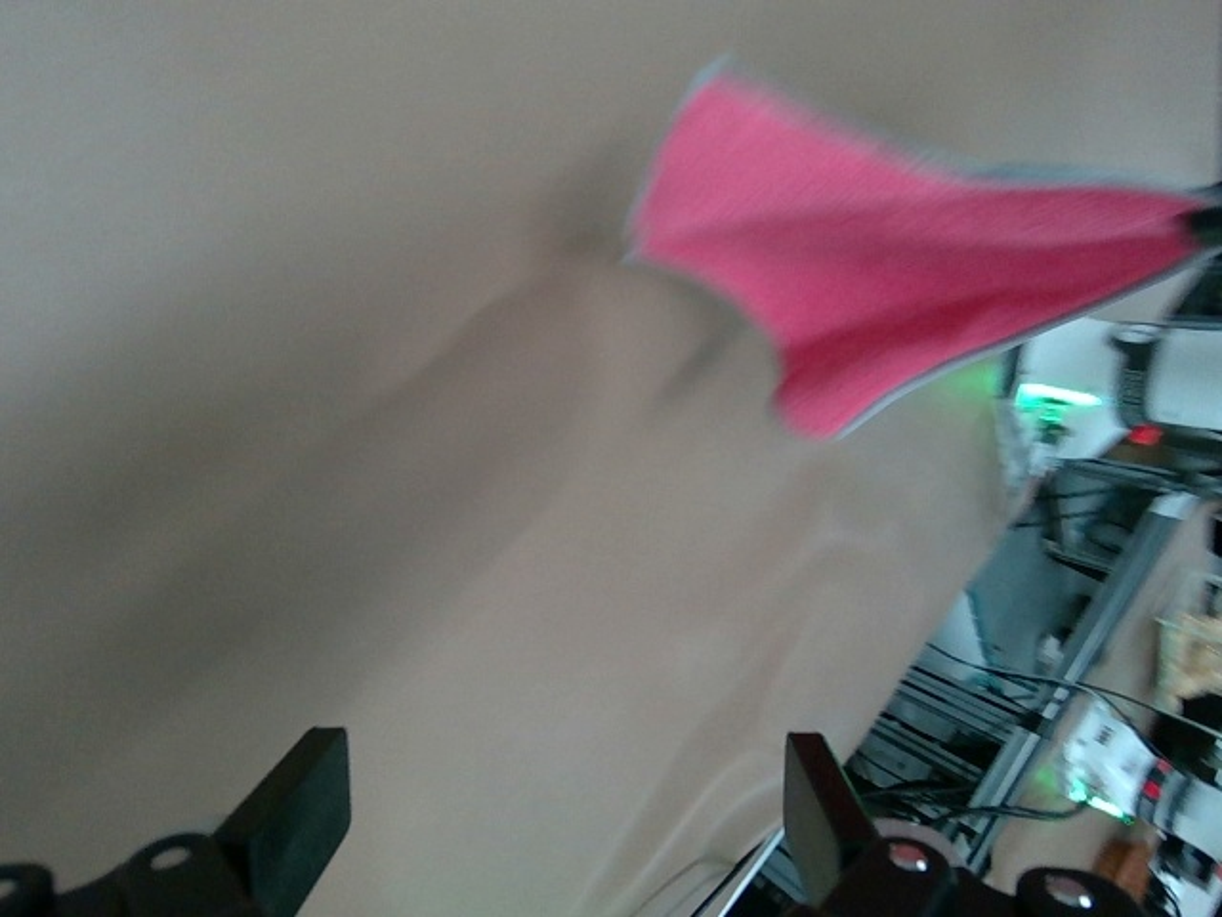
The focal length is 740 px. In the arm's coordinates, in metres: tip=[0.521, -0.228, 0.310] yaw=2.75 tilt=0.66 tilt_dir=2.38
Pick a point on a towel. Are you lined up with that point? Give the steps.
Towel: pixel (1041, 249)
Spot straight below the gripper: (263, 443)
Offset right in the image ≈ 0.283 m
Offset up in the image ≈ 0.097 m
Image right, in the arm's axes = (cos(yaw), sin(yaw)) = (cos(2.75), sin(2.75)) = (-0.924, 0.382)
Image up, in the arm's axes = (-sin(yaw), cos(yaw)) = (-0.382, -0.924)
Move = offset right × image right + offset up × image up = 0.283 × (-0.924, 0.382) + 0.097 × (-0.382, -0.924) = (-0.299, 0.018) m
Goal = tip + move = (0.521, -0.228) + (-0.299, 0.018) = (0.222, -0.210) m
Length of the move = √((-0.299)² + 0.018²) = 0.300 m
Lined up (within 0.02 m)? 0.300 ≥ 0.02, so no
